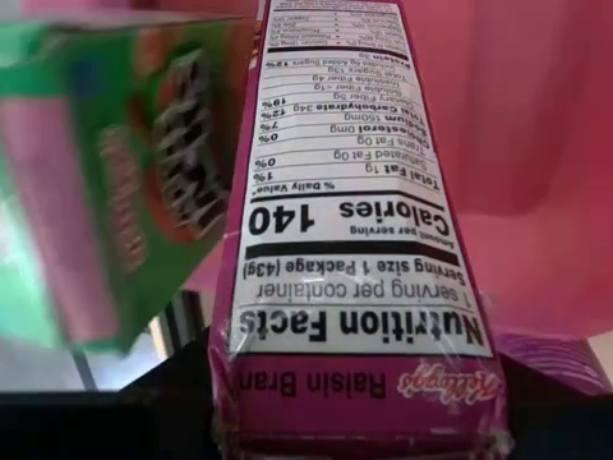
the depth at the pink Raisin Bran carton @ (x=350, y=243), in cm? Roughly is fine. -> 7
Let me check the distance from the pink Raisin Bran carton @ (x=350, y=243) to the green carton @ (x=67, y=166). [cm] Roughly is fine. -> 5
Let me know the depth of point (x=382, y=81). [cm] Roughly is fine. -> 9
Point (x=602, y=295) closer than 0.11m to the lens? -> no
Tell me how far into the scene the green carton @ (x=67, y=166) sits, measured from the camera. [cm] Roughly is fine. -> 7
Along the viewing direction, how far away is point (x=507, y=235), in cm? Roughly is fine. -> 19
